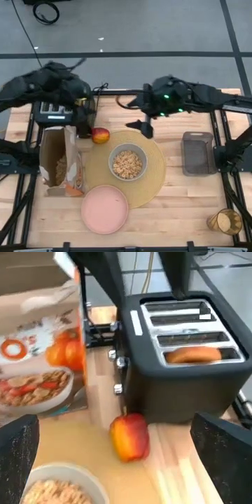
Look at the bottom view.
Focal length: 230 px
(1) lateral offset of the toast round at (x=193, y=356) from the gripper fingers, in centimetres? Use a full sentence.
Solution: Laterally, the toast round at (x=193, y=356) lies away from the gripper tips by 15.2 centimetres right.
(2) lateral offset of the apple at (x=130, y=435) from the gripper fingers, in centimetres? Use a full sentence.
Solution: Laterally, the apple at (x=130, y=435) lies away from the gripper tips by 4.9 centimetres right.
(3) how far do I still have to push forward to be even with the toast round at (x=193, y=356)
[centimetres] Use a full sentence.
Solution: The forward offset of the toast round at (x=193, y=356) from the gripper's fingertips along the approach axis is 27.5 centimetres.
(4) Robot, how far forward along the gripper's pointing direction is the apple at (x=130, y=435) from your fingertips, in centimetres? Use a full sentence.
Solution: For the fingertips to be even with the apple at (x=130, y=435), the arm must advance 24.6 centimetres.
